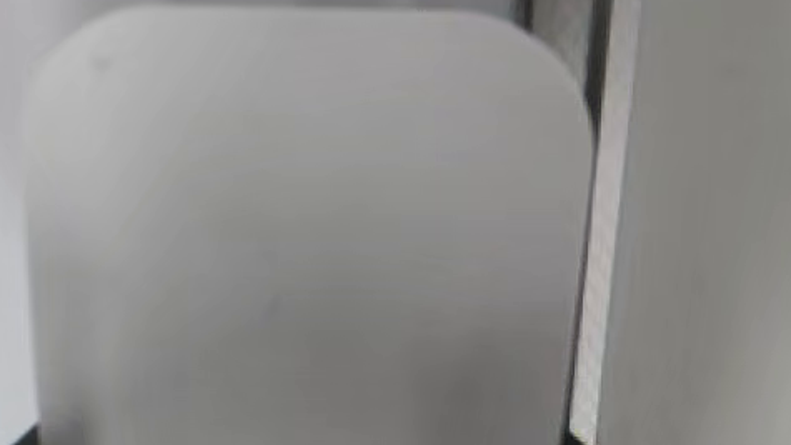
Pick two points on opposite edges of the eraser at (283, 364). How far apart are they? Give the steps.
Actual size ≈ 6.1 cm
Edges: (35, 364), (570, 364)
Size in pixels = 570 − 35 = 535 px
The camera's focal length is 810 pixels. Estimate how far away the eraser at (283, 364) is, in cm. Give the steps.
Depth = focal length × actual size ÷ size in pixels = 810 × 6.1 ÷ 535 = 9.2 cm
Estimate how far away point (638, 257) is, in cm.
16.8
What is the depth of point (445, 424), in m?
0.094
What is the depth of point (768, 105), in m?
0.154
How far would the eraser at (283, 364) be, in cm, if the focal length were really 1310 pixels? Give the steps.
Depth = focal length × actual size ÷ size in pixels = 1310 × 6.1 ÷ 535 = 14.9 cm
